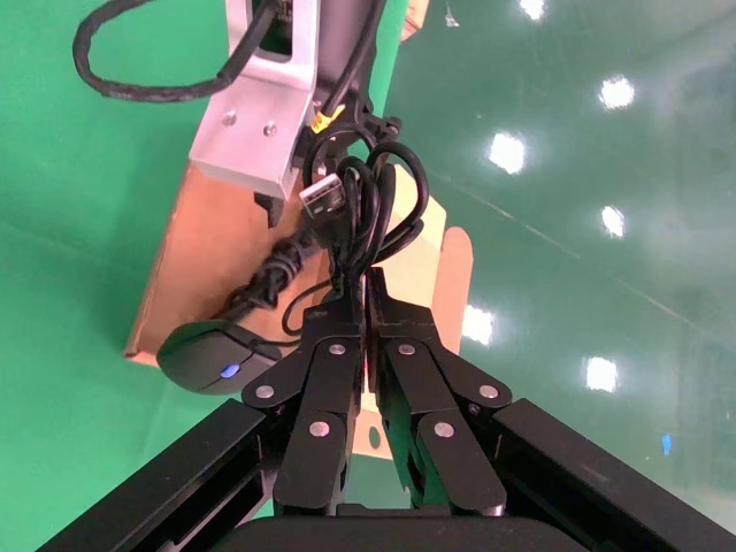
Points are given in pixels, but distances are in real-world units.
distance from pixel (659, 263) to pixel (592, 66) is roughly 40.1 centimeters
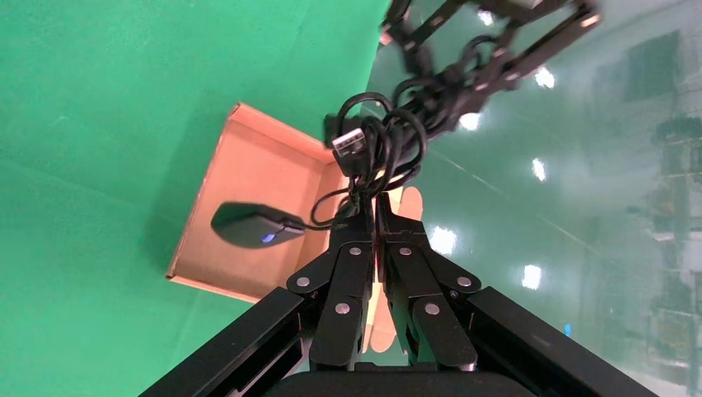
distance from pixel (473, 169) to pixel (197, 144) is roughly 58.0 centimeters
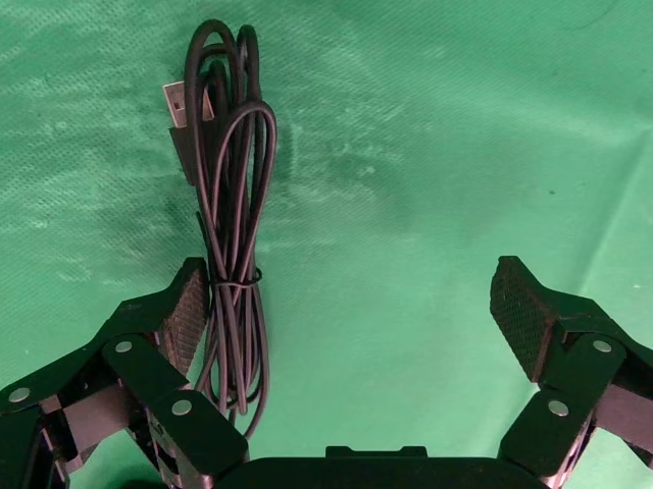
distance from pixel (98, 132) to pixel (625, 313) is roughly 24.9 centimeters
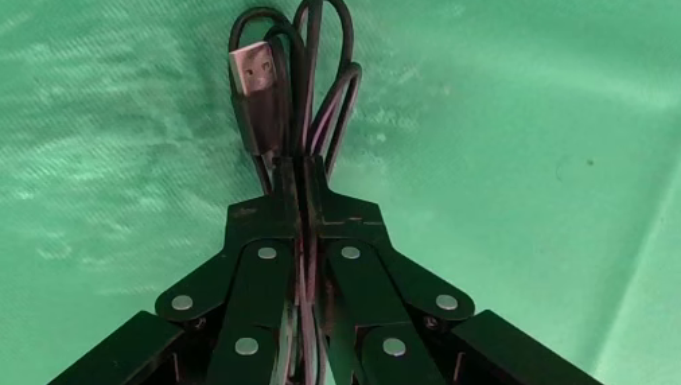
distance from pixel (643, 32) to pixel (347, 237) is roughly 14.7 centimeters
